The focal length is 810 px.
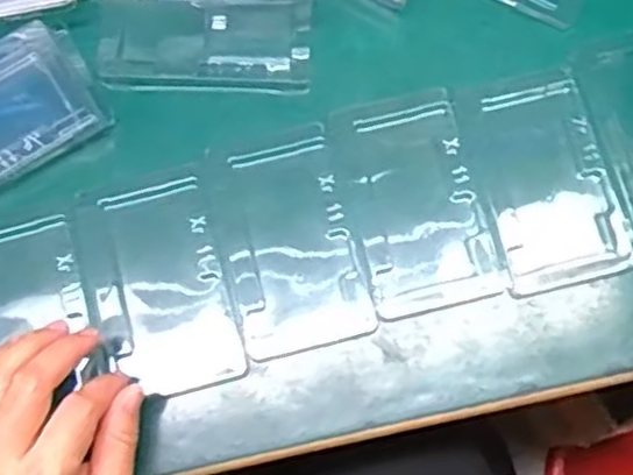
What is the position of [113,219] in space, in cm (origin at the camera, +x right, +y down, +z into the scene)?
(-11.8, -1.0, 46.9)

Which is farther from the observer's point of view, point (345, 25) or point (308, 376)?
point (345, 25)

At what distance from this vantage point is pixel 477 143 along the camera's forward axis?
0.477 m

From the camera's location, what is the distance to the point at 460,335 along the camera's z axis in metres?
0.459

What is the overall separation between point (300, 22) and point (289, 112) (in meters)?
0.058

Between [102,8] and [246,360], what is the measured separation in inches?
9.28

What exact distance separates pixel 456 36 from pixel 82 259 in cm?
26.3

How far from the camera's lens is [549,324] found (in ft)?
1.509

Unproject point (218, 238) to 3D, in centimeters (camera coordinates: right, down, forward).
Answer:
(-5.6, 0.0, 46.5)

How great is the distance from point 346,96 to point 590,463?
787mm

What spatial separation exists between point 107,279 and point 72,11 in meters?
0.168

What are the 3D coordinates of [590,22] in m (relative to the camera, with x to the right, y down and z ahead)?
(0.169, -0.133, 0.502)

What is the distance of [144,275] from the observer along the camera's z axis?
467 millimetres

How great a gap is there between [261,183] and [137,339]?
11.4cm

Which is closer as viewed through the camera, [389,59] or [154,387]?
[154,387]

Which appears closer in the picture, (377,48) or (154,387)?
(154,387)

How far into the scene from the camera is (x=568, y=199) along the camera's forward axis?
0.471m

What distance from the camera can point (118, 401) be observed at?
408mm

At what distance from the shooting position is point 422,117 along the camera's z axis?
1.581 ft

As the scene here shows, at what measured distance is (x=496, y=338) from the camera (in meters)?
0.459

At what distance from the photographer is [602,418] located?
0.833 metres
